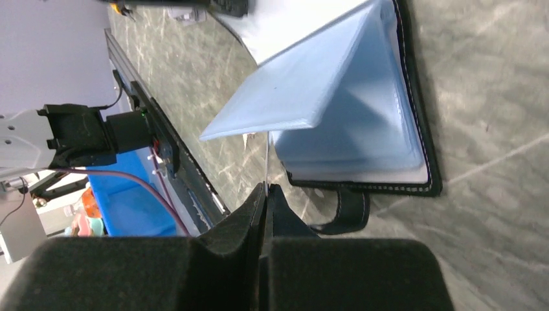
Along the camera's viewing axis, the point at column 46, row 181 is 117.6 centimetres out.
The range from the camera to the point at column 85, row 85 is 65.3 centimetres.
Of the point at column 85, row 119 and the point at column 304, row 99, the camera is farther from the point at column 85, row 119.
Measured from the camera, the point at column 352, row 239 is 3.4 centimetres away.
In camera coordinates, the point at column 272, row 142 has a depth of 20.2 centimetres.
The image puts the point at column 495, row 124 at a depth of 9.5 centimetres.
